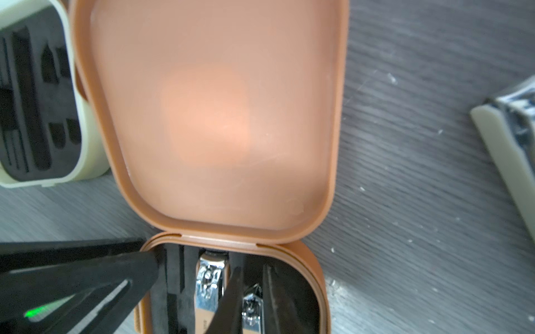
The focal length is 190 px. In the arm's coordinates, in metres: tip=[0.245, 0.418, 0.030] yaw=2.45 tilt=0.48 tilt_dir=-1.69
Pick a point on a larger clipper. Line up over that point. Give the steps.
Larger clipper: pixel (209, 280)
Spot straight below the gripper: (262, 274)
Error right in the picture ≈ -0.025 m
Error up in the picture ≈ -0.003 m
Picture right, in the arm's axes = (cos(yaw), sin(yaw)) = (cos(2.45), sin(2.45)) = (-0.770, 0.638)
Picture up, in the arm's axes = (-sin(yaw), cos(yaw)) = (-0.638, -0.770)
Move = error right × picture right + error up × picture up = -0.025 × (-0.770, 0.638) + (-0.003) × (-0.638, -0.770) = (0.021, -0.014) m
Target = tip + move = (0.245, 0.418) + (0.021, -0.014) = (0.266, 0.404) m
Distance to move = √(0.021² + (-0.014)²) = 0.025 m
Lined up already (within 0.02 m)? 0.025 ≥ 0.02, so no
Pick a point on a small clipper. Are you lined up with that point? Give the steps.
Small clipper: pixel (251, 309)
Spot straight below the gripper: (262, 274)
Error right in the picture ≈ -0.004 m
Error up in the picture ≈ -0.015 m
Picture right, in the arm's axes = (cos(yaw), sin(yaw)) = (cos(2.45), sin(2.45)) = (-0.770, 0.638)
Picture up, in the arm's axes = (-sin(yaw), cos(yaw)) = (-0.638, -0.770)
Move = error right × picture right + error up × picture up = -0.004 × (-0.770, 0.638) + (-0.015) × (-0.638, -0.770) = (0.013, 0.009) m
Target = tip + move = (0.245, 0.418) + (0.013, 0.009) = (0.258, 0.427) m
Distance to move = √(0.013² + 0.009²) = 0.016 m
Lined up (within 0.02 m)? 0.016 < 0.02, so yes
